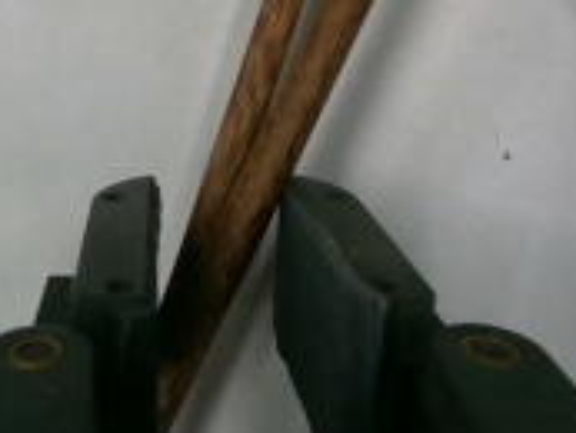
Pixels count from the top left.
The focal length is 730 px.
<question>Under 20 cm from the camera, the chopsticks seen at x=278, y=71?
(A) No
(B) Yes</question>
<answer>B</answer>
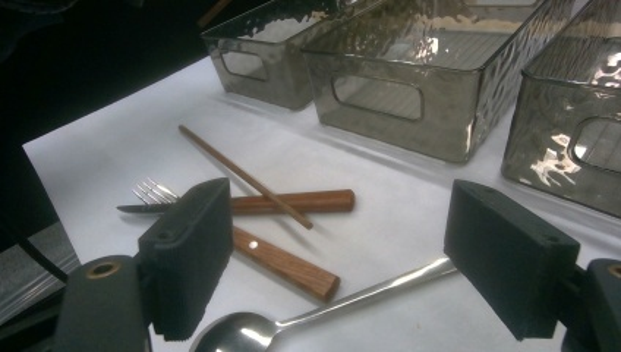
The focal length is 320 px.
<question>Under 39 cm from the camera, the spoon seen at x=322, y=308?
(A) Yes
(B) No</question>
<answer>A</answer>
